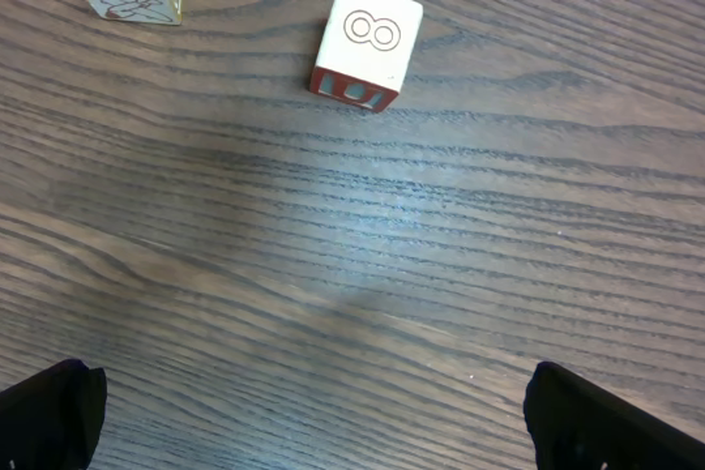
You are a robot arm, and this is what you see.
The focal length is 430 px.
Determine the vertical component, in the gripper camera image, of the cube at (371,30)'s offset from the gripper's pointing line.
2.8 inches up relative to the gripper axis.

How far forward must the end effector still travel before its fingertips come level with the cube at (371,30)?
About 3.3 inches along the axis.

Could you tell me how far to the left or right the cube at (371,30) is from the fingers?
1.0 inches to the right.

